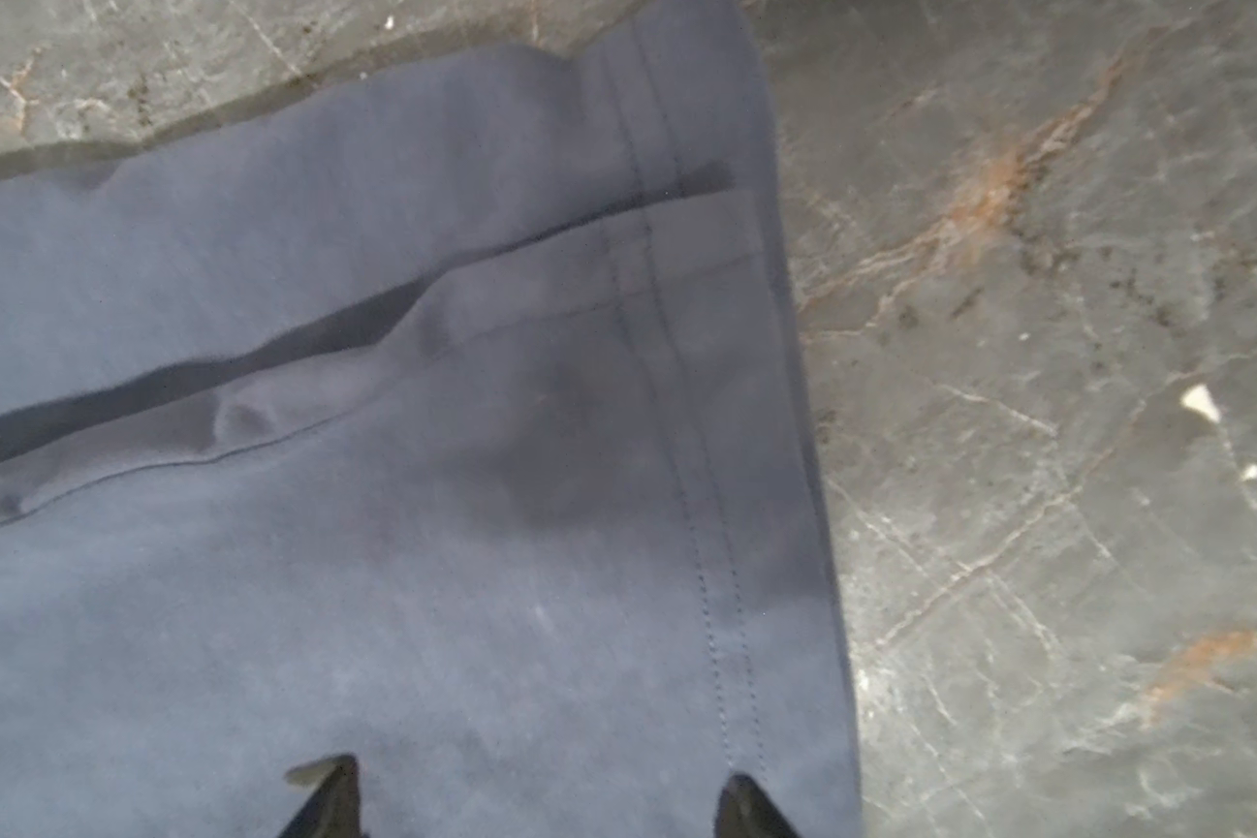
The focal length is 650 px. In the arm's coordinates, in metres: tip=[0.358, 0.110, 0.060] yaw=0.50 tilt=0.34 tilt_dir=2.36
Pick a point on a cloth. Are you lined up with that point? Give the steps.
Cloth: pixel (274, 444)
Spot straight below the gripper: (557, 657)
Error right in the picture ≈ -0.056 m
Error up in the picture ≈ 0.042 m
Picture right, in the arm's axes = (cos(yaw), sin(yaw)) = (cos(0.50), sin(0.50)) = (0.878, 0.479)
Picture up, in the arm's axes = (-sin(yaw), cos(yaw)) = (-0.479, 0.878)
Move = error right × picture right + error up × picture up = -0.056 × (0.878, 0.479) + 0.042 × (-0.479, 0.878) = (-0.069, 0.010) m
Target = tip + move = (0.358, 0.110) + (-0.069, 0.010) = (0.289, 0.120) m
Length of the move = √((-0.069)² + 0.010²) = 0.070 m
Lined up (within 0.02 m)? 0.070 ≥ 0.02, so no
